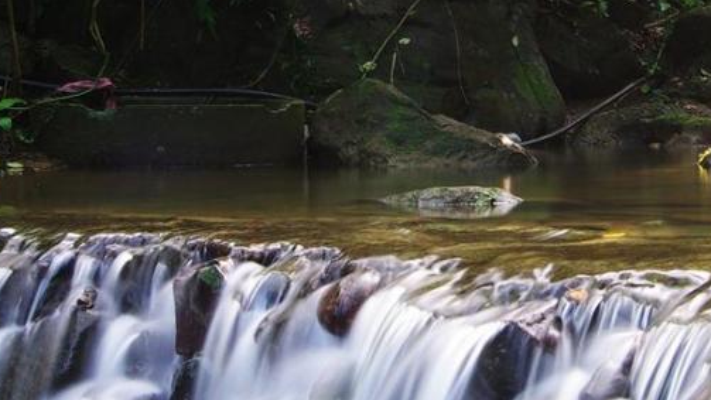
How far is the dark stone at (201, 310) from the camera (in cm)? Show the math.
Endpoints: (213, 260), (180, 358)
Real size ≈ 34.8 cm
Apparent size = sqrt((213 - 180)^2 + (358 - 260)^2) = 103 px
Focal length ≈ 1470 px
Distance = focal length * real size / apparent size = 1470 * 34.8 / 103 = 496.7 cm
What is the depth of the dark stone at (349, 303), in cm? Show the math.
Endpoints: (371, 270), (327, 333)
Real size ≈ 24.7 cm
Apparent size = sqrt((371 - 327)^2 + (333 - 270)^2) = 77 px
Distance = focal length * real size / apparent size = 1470 * 24.7 / 77 = 471.5 cm
